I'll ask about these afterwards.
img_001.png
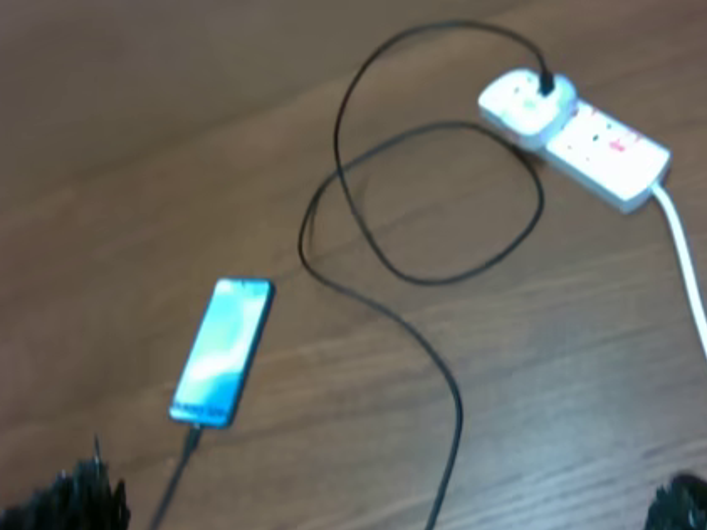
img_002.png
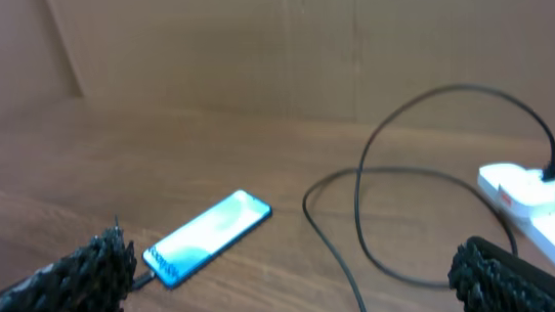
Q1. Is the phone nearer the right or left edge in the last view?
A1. left

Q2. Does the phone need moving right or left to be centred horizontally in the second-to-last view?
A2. right

